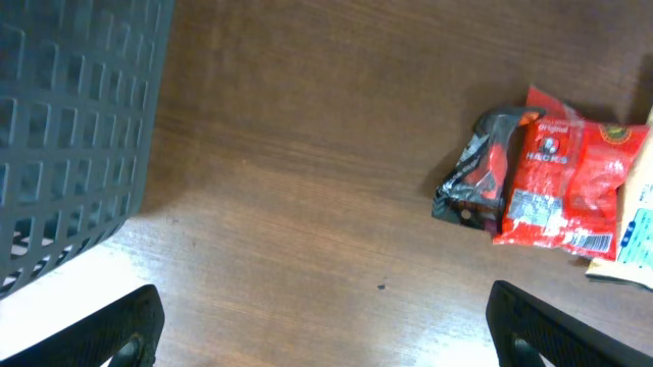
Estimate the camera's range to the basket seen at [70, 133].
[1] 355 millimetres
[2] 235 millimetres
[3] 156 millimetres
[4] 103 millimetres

2

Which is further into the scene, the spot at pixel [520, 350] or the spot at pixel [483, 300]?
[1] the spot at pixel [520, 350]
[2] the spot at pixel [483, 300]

2

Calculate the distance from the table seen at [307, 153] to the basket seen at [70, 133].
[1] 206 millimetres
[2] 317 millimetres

1

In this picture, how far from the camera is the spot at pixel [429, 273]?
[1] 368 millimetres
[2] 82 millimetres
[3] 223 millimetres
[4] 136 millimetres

1

